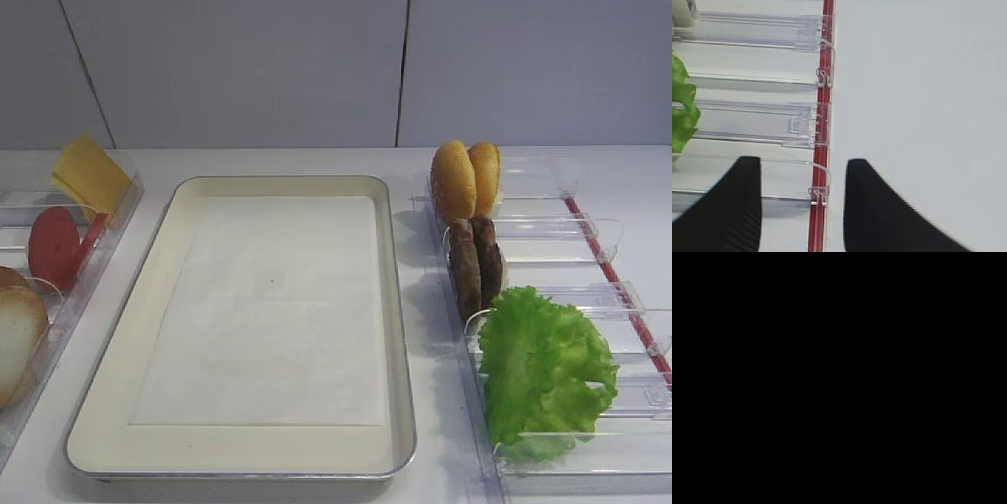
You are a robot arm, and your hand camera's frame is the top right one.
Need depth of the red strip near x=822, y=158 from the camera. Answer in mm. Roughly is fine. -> 258
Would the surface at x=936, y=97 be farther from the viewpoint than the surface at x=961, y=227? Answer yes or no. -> Yes.
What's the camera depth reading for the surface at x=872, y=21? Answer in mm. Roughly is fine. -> 327
